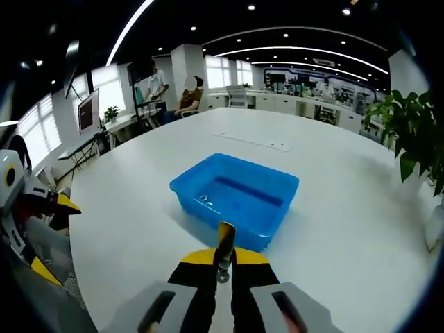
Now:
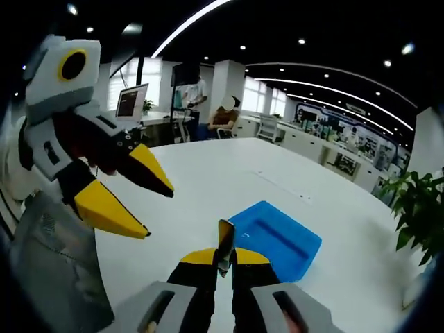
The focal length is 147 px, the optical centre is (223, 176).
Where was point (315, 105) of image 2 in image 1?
[282, 67]
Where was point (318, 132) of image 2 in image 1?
[291, 92]
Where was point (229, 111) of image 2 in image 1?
[192, 91]
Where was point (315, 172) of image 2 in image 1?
[289, 122]
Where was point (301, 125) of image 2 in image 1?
[272, 89]
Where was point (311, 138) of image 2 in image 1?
[284, 97]
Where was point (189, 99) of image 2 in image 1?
[151, 93]
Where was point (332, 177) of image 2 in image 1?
[309, 123]
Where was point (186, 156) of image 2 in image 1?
[148, 142]
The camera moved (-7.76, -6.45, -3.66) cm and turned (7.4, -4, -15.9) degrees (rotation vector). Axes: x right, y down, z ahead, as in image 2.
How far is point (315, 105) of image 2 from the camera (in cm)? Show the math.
Same point in image 1: (282, 67)
Lens distortion: too large to triangulate
Estimated depth ≈ 498.0 cm
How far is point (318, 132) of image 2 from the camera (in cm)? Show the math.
Same point in image 1: (291, 92)
Lens distortion: too large to triangulate
Estimated depth ≈ 438.6 cm
